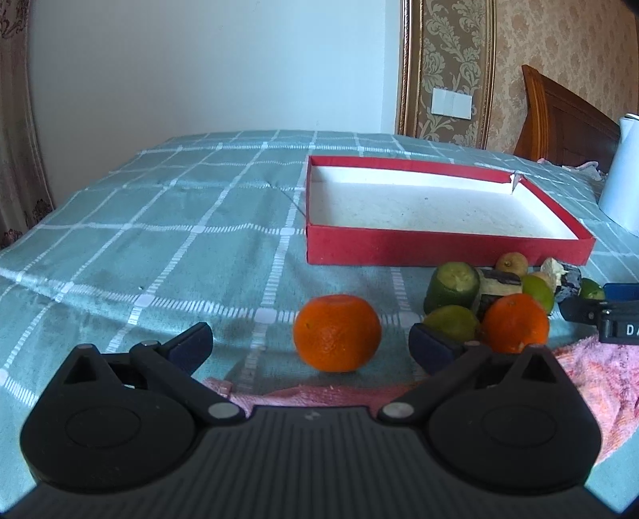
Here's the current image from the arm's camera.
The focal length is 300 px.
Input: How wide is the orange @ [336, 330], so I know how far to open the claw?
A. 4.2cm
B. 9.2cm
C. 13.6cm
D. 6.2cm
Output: A. 4.2cm
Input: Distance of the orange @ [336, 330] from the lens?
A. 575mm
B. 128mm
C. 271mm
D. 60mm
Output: B. 128mm
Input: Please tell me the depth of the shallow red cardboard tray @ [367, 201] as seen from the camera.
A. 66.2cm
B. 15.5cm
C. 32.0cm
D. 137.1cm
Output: C. 32.0cm
